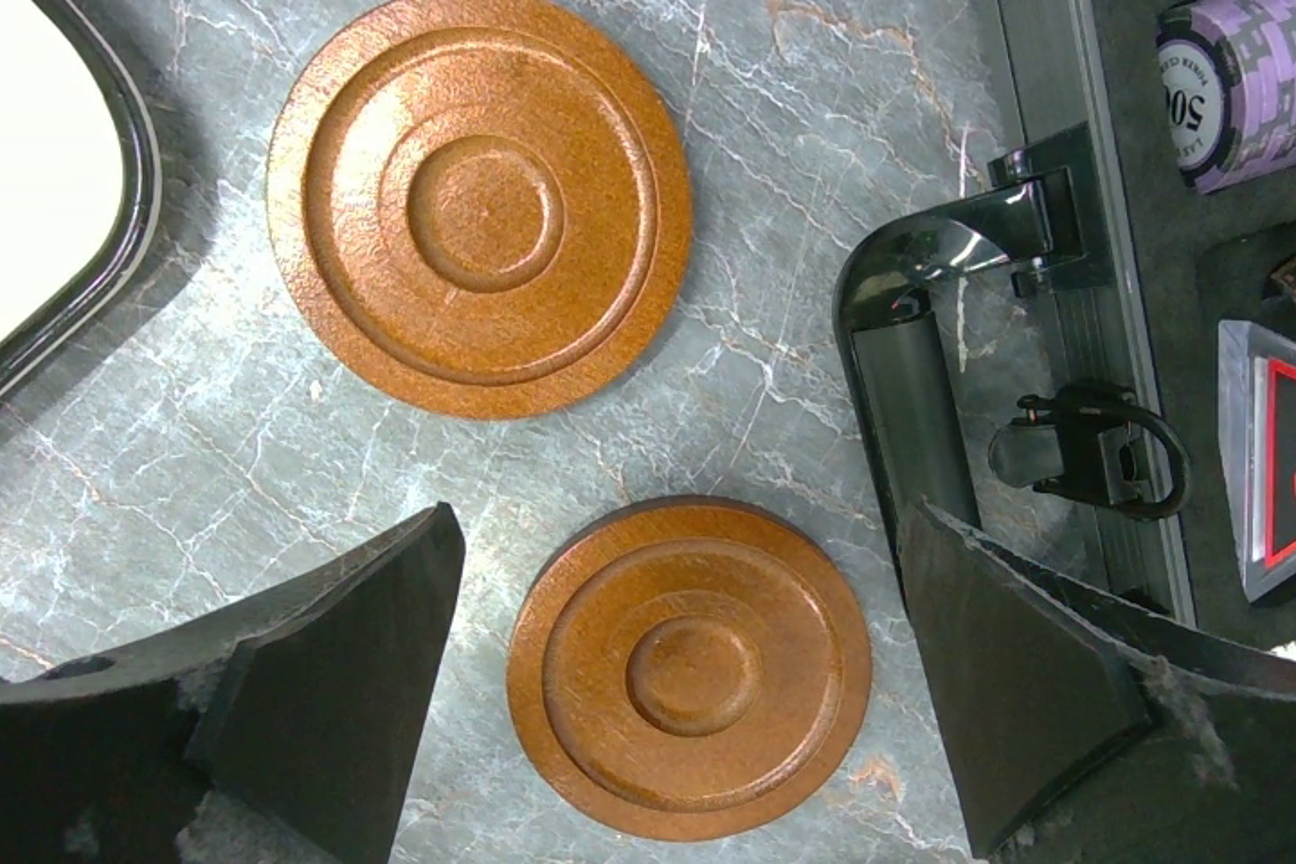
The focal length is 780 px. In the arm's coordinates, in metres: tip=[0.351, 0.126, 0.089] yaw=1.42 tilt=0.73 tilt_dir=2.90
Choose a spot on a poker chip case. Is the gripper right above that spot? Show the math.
Poker chip case: pixel (1197, 243)
Where the gripper would land: (660, 447)
Error right in the image ≈ 0.119 m
Error up in the image ≈ 0.056 m
Image right, in the arm's axes = (cos(yaw), sin(yaw)) = (cos(1.42), sin(1.42)) = (0.150, 0.989)
Image up, in the arm's axes = (-sin(yaw), cos(yaw)) = (-0.989, 0.150)
Move = error right × image right + error up × image up = 0.119 × (0.150, 0.989) + 0.056 × (-0.989, 0.150) = (-0.038, 0.126) m
Target = tip + move = (0.351, 0.126) + (-0.038, 0.126) = (0.313, 0.252) m
Distance to move = √((-0.038)² + 0.126²) = 0.132 m
Lined up (within 0.02 m)? 0.132 ≥ 0.02, so no
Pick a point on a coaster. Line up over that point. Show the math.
Coaster: pixel (688, 675)
Where the gripper would land: (660, 447)
Error right in the image ≈ 0.009 m
Error up in the image ≈ -0.070 m
Image right, in the arm's axes = (cos(yaw), sin(yaw)) = (cos(1.42), sin(1.42)) = (0.150, 0.989)
Image up, in the arm's axes = (-sin(yaw), cos(yaw)) = (-0.989, 0.150)
Move = error right × image right + error up × image up = 0.009 × (0.150, 0.989) + (-0.070) × (-0.989, 0.150) = (0.071, -0.002) m
Target = tip + move = (0.351, 0.126) + (0.071, -0.002) = (0.422, 0.124) m
Distance to move = √(0.071² + (-0.002)²) = 0.071 m
Lined up before moving (within 0.02 m)? 0.071 ≥ 0.02, so no
